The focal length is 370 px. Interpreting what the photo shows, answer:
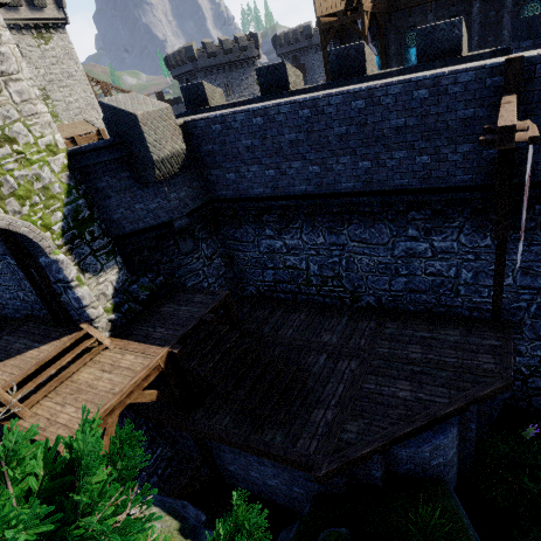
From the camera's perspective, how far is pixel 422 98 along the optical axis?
28.2 ft

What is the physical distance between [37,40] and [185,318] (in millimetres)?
43731

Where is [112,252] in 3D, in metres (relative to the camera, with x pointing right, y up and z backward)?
(-4.75, 0.50, -11.95)

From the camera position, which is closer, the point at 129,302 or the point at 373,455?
the point at 373,455

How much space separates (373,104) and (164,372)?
28.4ft

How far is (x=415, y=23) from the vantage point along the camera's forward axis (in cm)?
2849

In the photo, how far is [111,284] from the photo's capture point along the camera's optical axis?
467 inches

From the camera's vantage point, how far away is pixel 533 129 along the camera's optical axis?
598 centimetres

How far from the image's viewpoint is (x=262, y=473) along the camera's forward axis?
10846 millimetres

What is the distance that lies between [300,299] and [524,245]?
766 centimetres

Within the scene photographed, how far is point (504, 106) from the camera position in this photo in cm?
645

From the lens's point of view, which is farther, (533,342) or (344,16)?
(344,16)

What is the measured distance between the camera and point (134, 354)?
10.3m

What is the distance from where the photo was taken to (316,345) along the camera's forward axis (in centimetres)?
1186

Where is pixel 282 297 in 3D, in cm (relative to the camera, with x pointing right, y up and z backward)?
(53, -110, -1484)

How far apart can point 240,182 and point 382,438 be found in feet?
28.4

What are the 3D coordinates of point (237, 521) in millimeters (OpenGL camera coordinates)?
(-352, -2830, -4123)

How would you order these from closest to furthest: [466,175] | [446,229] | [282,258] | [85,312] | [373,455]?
[373,455], [466,175], [446,229], [85,312], [282,258]

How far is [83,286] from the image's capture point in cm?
1087

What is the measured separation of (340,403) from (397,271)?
4.67 meters

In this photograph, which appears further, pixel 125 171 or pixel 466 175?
pixel 125 171

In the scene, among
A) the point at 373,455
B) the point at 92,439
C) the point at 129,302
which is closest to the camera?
the point at 92,439

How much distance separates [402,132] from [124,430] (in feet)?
29.0
